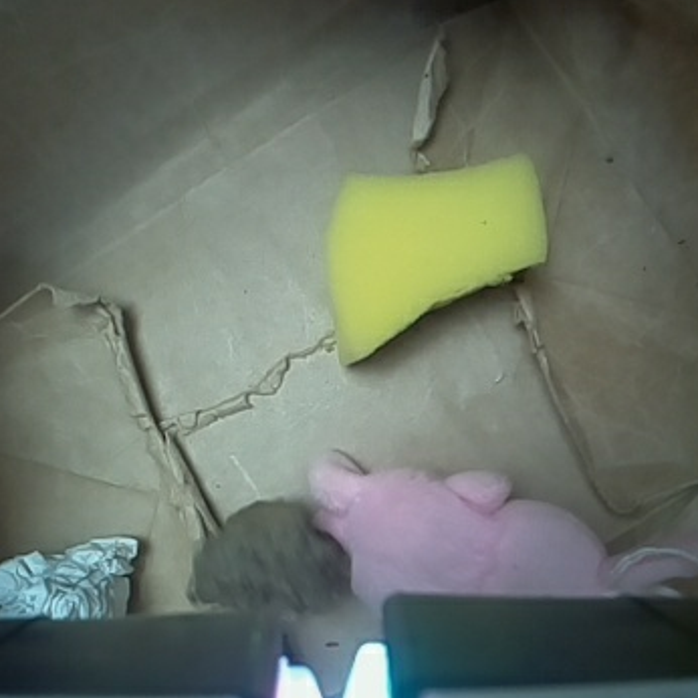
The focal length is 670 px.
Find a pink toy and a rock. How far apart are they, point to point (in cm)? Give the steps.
Pink toy: at (503, 543), depth ≈ 16.0 cm
Rock: at (269, 555), depth ≈ 17.3 cm
Difference in the image plane ≈ 5.7 cm
Depth difference = 17.3 - 16.0 = 1.3 cm
Total distance = sqrt(difference in the image plane^2 + depth difference^2) = sqrt(5.7^2 + 1.3^2) = 5.8 cm
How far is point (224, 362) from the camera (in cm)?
19.7
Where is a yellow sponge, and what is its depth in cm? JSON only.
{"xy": [434, 245], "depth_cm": 15.7}
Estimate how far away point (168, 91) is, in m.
0.19
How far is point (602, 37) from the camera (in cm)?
17.4
